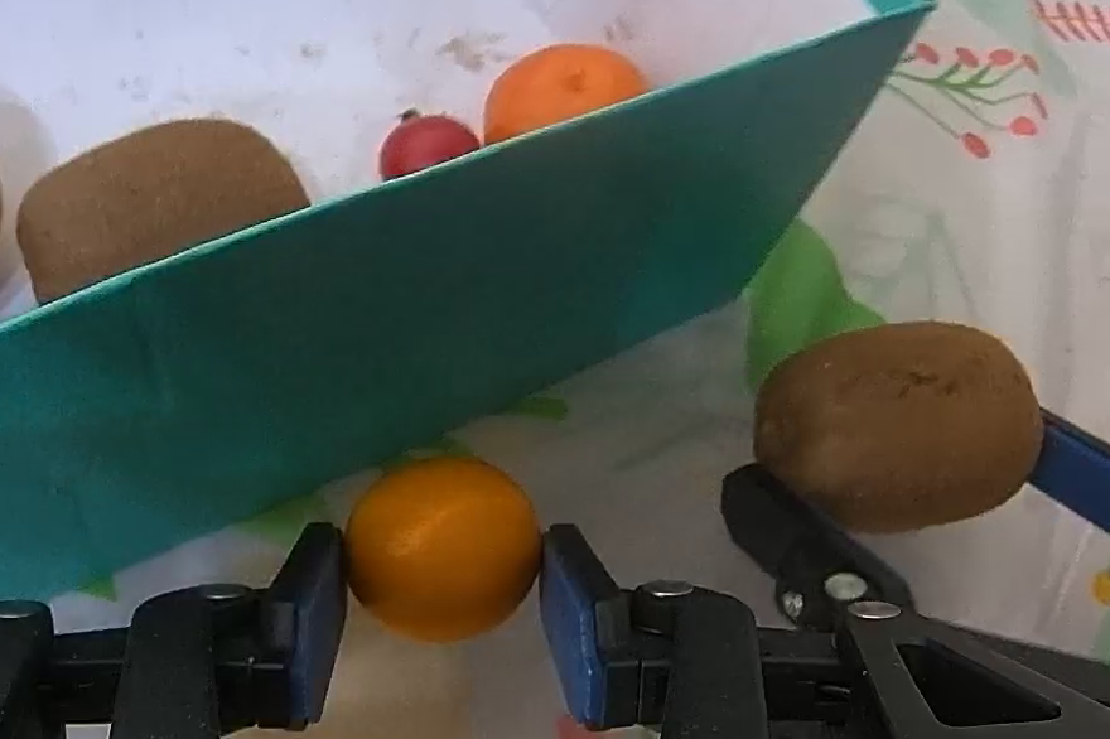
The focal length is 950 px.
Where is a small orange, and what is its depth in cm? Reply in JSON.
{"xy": [444, 537], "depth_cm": 13.7}
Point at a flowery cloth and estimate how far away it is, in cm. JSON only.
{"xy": [1067, 173], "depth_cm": 30.7}
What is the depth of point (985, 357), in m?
0.182
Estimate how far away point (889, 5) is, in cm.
17.0
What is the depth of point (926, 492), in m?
0.173
